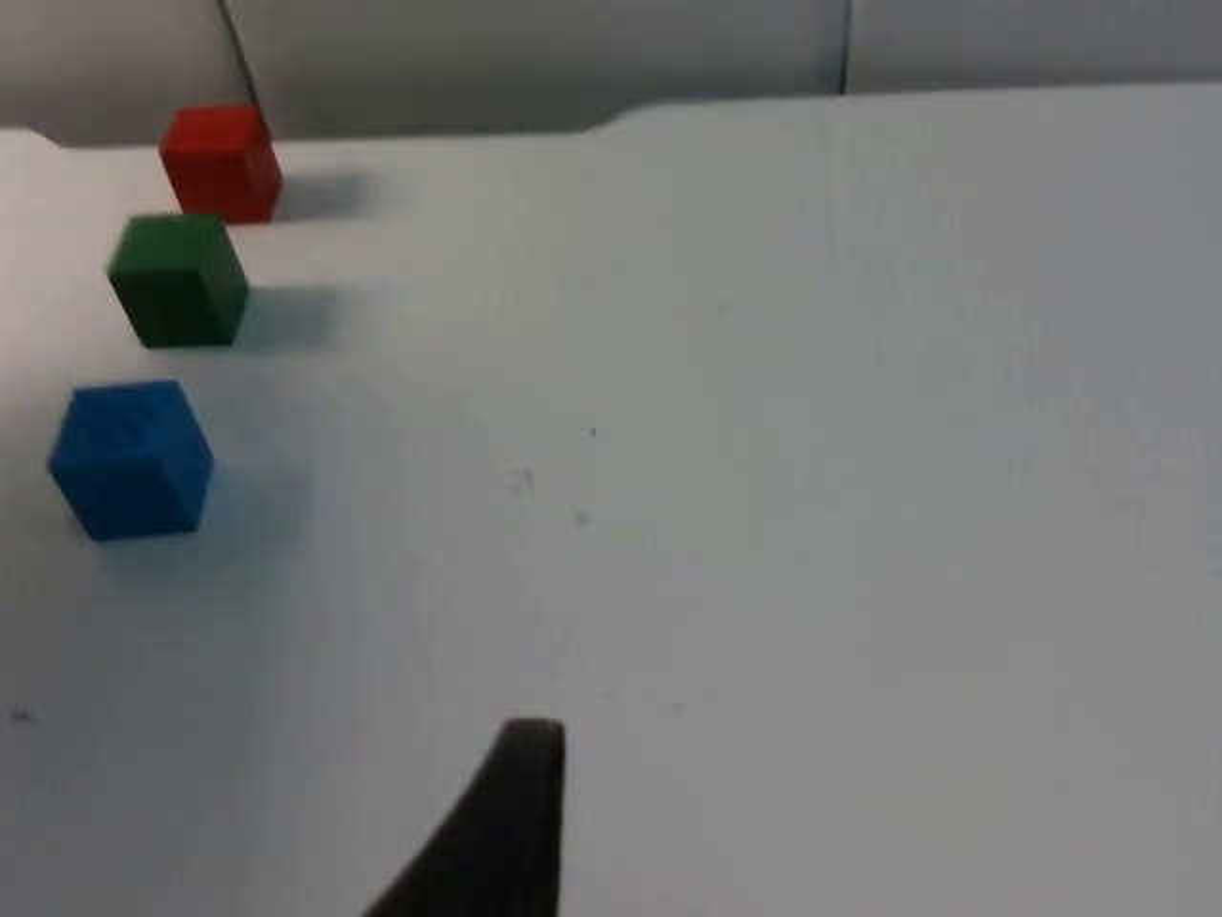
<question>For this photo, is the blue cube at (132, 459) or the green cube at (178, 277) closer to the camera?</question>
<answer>The blue cube.</answer>
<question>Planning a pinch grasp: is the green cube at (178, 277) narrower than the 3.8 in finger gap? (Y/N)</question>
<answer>Y.</answer>
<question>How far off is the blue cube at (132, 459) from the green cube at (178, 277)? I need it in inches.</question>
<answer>Approximately 5.3 in.</answer>
